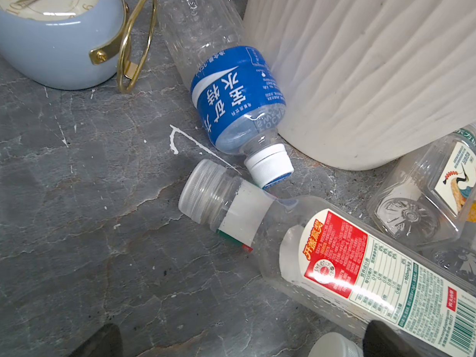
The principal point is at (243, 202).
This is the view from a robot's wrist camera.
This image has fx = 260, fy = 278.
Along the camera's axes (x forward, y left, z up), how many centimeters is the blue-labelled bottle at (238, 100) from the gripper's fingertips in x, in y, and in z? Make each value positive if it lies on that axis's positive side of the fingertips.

(7.6, 0.4, 10.8)

